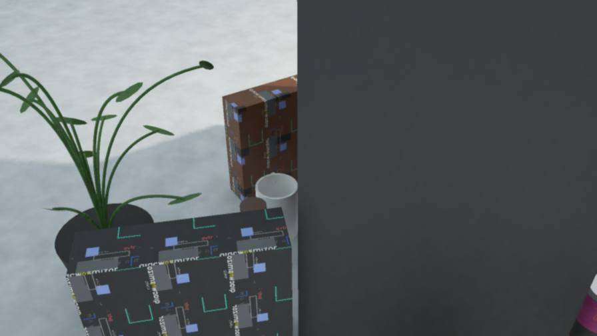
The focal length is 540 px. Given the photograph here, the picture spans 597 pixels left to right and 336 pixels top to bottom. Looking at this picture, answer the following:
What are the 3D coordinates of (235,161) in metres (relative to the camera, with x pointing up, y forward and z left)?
(0.011, 0.935, 0.109)

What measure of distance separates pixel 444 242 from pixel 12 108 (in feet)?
3.694

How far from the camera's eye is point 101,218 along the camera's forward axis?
71.4 cm

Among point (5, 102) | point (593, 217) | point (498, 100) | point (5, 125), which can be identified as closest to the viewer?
point (498, 100)

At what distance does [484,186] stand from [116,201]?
71.9cm

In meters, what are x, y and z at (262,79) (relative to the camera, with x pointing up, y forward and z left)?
(0.227, 1.378, 0.091)

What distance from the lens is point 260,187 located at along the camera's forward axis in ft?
2.875

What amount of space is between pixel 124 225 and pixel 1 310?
22.4 centimetres

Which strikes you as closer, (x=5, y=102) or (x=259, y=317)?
(x=259, y=317)

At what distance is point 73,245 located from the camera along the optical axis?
47.6 centimetres

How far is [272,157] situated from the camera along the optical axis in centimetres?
94.6

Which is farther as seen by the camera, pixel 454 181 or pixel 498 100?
pixel 454 181

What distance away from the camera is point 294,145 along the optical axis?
96.2 centimetres

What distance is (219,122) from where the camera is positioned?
3.942ft

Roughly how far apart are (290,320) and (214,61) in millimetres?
1057

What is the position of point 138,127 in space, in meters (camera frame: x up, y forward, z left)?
(0.088, 1.183, 0.349)

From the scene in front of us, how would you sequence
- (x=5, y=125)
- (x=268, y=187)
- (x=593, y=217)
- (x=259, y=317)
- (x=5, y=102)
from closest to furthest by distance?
(x=593, y=217) < (x=259, y=317) < (x=268, y=187) < (x=5, y=125) < (x=5, y=102)

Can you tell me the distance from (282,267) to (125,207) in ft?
1.228

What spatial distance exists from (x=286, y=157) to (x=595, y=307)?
0.531m

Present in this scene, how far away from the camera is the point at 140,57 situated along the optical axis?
1.487 meters

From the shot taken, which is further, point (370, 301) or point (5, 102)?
point (5, 102)

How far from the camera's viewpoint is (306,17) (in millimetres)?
385

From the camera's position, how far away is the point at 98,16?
1.752 m
